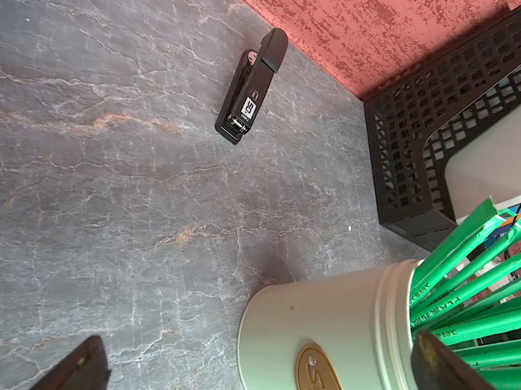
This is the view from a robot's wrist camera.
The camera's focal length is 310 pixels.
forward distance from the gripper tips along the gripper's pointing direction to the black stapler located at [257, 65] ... 0.31 meters
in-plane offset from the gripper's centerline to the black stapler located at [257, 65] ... 0.00 meters to the left and 0.03 meters up
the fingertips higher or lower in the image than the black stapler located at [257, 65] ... lower
